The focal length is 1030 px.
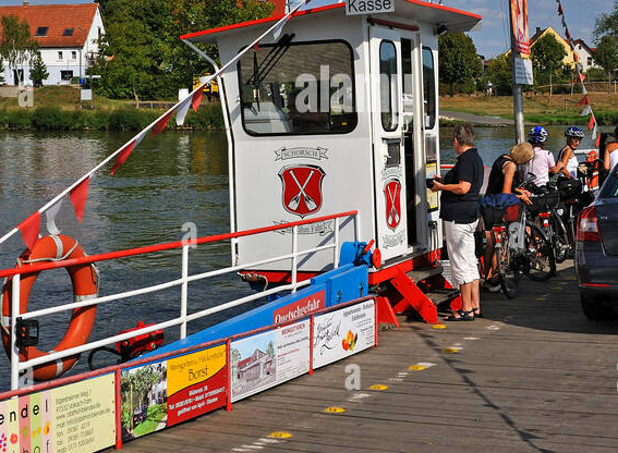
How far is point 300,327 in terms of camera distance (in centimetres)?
811

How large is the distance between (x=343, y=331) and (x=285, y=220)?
2.04m

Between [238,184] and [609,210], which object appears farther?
[238,184]

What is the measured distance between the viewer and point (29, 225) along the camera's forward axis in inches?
239

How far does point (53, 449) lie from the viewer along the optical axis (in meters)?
5.93

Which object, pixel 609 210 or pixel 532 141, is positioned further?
pixel 532 141

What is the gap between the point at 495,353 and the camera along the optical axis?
8.77 metres

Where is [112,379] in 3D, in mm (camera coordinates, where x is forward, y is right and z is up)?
(6317, -1171, -910)

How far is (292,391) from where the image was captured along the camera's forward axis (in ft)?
25.5

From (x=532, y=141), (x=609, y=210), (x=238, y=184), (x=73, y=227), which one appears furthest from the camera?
(x=73, y=227)

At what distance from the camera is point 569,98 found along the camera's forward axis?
70229 millimetres

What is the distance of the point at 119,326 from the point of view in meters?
15.2

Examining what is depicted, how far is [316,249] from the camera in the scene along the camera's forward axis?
915cm

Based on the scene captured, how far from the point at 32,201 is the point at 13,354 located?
23623mm

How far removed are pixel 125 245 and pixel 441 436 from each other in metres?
14.9

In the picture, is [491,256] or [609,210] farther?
[491,256]

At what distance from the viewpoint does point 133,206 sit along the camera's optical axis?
1118 inches

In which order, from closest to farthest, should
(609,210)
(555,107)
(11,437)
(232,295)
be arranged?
1. (11,437)
2. (609,210)
3. (232,295)
4. (555,107)

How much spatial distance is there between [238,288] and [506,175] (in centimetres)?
827

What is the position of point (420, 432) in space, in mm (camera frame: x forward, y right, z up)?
(6606, 707, -1300)

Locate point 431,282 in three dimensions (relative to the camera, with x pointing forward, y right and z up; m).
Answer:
(11.68, 1.39, -0.63)

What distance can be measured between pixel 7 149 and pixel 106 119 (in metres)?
14.2

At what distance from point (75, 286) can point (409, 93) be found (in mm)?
4781
